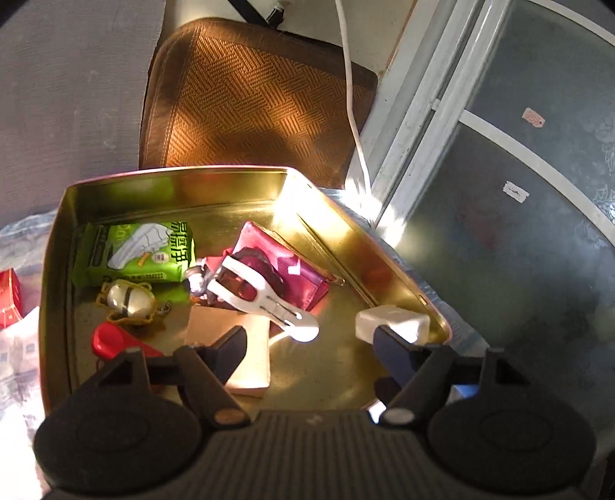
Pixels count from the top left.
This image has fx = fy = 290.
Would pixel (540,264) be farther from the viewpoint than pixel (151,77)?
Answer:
Yes.
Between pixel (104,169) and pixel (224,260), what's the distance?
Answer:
210 millimetres.
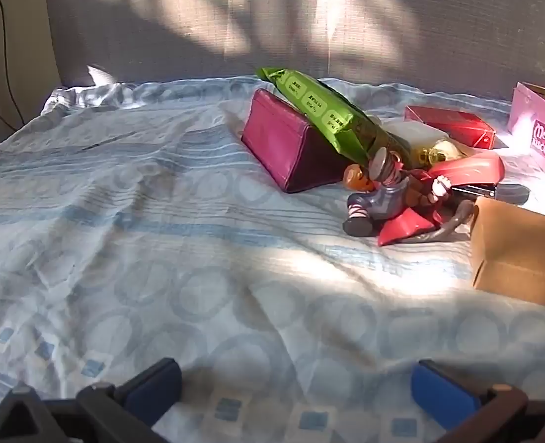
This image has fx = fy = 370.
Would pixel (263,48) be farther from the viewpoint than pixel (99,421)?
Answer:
Yes.
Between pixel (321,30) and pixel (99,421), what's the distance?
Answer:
488 millimetres.
